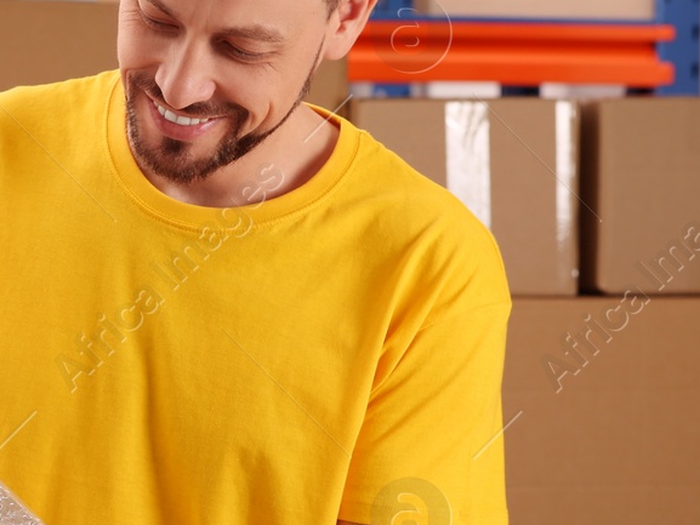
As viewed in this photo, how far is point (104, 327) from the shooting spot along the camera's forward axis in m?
1.38

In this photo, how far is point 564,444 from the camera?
260cm

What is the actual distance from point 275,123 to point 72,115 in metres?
0.18

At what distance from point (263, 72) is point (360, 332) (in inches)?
8.2

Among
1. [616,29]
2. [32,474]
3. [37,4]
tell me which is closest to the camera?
[32,474]

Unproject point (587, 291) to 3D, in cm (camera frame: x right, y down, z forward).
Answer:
(33, 4, 269)

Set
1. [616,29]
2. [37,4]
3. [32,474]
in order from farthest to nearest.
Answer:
[616,29]
[37,4]
[32,474]

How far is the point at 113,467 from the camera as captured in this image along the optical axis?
4.51 feet

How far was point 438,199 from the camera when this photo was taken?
146cm

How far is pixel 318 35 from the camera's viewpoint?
4.55 feet

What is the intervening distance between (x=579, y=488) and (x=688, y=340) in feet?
0.82

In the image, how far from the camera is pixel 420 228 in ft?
4.69

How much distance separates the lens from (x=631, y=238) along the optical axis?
264cm

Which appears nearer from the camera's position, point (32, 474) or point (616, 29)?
point (32, 474)

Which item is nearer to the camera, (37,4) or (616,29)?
(37,4)

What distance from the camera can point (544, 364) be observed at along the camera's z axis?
259 cm

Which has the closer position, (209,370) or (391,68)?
(209,370)

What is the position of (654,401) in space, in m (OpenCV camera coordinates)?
(0.41, 0.19, 2.62)

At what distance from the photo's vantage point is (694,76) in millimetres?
3907

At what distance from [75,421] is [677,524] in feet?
4.73

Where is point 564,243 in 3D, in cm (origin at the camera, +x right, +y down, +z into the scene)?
(29, -3, 265)

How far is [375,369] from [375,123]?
4.06 feet

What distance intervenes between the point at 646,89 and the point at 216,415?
2594mm
